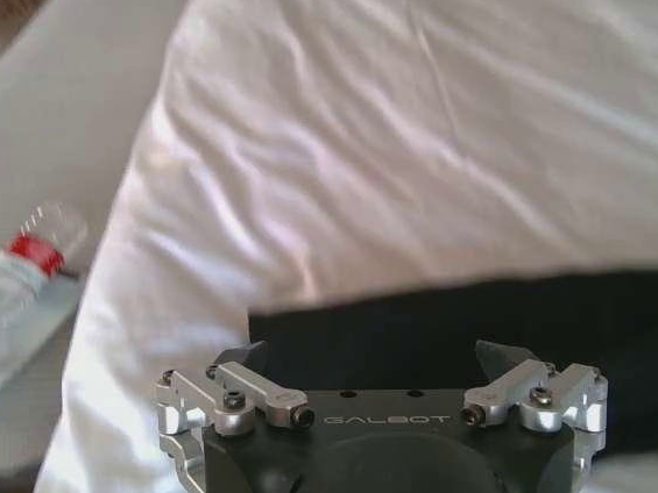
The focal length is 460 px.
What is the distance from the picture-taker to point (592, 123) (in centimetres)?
61.2

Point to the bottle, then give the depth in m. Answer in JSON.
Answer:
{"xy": [20, 265], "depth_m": 0.560}

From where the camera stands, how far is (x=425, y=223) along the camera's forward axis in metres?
0.465

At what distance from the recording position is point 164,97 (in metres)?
0.633

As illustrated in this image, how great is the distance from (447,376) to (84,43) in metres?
1.116

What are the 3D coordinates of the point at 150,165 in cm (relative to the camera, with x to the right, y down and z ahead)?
(-20.1, -9.2, 52.7)

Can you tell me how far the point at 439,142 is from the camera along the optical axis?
0.561 meters

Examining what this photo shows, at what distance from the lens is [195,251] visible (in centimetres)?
42.3

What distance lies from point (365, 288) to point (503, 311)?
0.396ft

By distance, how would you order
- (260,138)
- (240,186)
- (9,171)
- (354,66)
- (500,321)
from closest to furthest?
(500,321) → (240,186) → (260,138) → (354,66) → (9,171)

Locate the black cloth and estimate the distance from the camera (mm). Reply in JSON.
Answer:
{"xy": [497, 315], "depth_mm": 384}

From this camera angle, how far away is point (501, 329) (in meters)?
0.374

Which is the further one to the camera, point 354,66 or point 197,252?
point 354,66

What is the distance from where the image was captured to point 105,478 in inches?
11.86

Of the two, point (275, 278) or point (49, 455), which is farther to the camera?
point (275, 278)

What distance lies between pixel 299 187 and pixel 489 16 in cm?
57.2

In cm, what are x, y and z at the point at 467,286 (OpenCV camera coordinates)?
(12.5, 3.6, 40.7)

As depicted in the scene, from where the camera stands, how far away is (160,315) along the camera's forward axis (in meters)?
0.372

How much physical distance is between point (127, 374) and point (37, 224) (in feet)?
1.201
